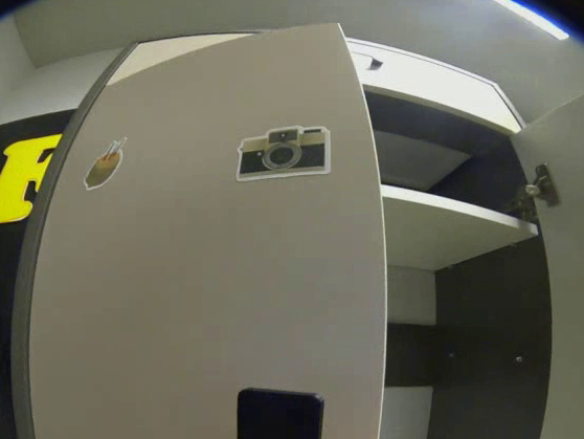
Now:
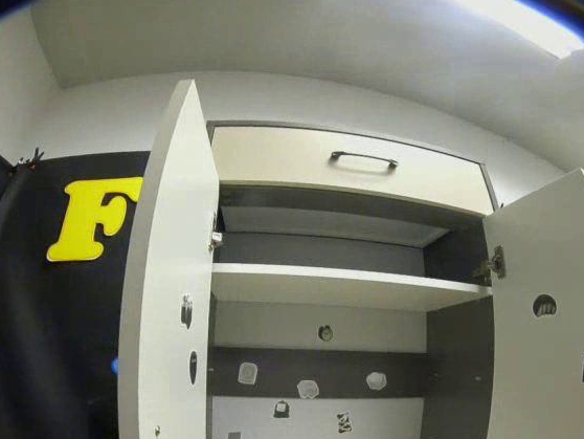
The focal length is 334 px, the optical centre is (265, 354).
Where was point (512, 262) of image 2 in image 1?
[565, 183]
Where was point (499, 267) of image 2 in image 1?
[547, 192]
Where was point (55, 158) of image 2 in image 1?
[3, 124]
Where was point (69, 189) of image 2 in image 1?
[8, 150]
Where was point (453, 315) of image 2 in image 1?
[477, 271]
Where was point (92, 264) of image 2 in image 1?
[19, 225]
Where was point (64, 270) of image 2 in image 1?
out of view
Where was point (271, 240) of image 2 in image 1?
hidden
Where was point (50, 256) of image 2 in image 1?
out of view
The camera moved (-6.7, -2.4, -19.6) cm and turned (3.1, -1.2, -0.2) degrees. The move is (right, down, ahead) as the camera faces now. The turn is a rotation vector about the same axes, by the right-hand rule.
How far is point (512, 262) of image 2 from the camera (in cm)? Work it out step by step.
Same point in image 1: (565, 183)
Lens distortion: too large to triangulate
Estimated depth ≈ 37.9 cm
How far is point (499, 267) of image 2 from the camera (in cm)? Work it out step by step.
Same point in image 1: (547, 192)
Lens distortion: too large to triangulate
Estimated depth ≈ 41.2 cm
